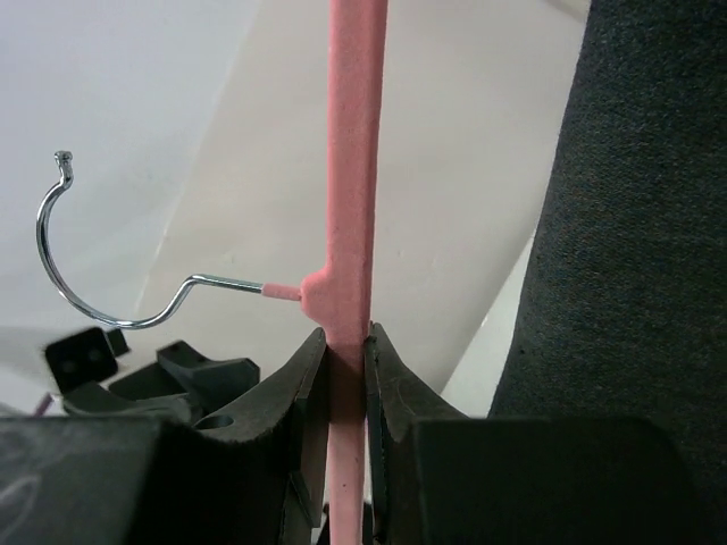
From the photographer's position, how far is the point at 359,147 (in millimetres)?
106

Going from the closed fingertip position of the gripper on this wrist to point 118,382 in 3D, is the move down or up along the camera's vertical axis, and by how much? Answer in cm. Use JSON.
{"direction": "down", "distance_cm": 5.6}

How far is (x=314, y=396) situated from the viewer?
94mm

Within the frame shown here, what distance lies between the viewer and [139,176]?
0.74m

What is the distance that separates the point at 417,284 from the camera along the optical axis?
784 mm

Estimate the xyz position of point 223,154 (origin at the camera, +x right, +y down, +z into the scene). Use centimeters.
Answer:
(-23.3, -19.8, 73.3)

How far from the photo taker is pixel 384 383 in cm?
9.3

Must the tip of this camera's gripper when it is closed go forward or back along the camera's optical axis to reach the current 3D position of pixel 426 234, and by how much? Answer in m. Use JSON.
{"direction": "forward", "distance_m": 0.618}

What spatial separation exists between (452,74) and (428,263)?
0.31m

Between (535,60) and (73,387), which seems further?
(535,60)

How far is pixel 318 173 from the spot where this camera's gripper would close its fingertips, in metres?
0.63

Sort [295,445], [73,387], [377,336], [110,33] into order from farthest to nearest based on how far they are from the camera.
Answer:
[110,33], [73,387], [377,336], [295,445]

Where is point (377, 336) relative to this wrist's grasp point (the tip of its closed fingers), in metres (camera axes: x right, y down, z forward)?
(0.009, -0.002, -0.019)

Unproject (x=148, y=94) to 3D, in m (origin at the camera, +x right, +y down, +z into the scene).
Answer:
(-0.348, -0.290, 0.712)

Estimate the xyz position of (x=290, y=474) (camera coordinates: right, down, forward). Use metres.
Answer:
(-0.011, 0.030, 0.068)

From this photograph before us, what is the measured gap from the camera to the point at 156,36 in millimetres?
696

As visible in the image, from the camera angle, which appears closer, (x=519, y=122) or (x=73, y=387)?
(x=73, y=387)

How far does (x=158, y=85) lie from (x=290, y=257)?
343mm

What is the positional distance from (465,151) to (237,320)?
1.581 ft

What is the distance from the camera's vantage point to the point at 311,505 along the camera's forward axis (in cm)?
8.7

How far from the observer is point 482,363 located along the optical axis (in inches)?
27.68

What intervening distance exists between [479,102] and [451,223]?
200mm

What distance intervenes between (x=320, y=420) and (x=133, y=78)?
0.78 m

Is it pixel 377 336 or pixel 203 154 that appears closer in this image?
pixel 377 336

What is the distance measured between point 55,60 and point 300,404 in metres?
0.86

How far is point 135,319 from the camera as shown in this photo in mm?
782

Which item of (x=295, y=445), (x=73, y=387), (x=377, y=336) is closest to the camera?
(x=295, y=445)
